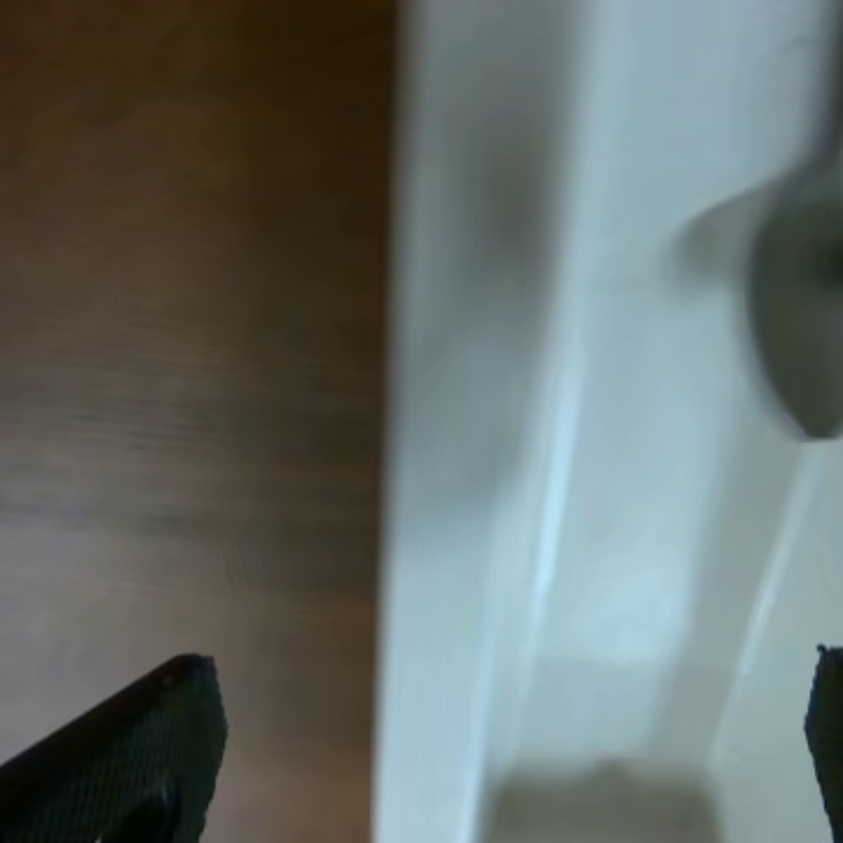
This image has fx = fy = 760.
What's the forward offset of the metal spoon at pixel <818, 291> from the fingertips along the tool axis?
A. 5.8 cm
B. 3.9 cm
A
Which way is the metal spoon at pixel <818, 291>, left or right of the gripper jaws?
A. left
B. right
B
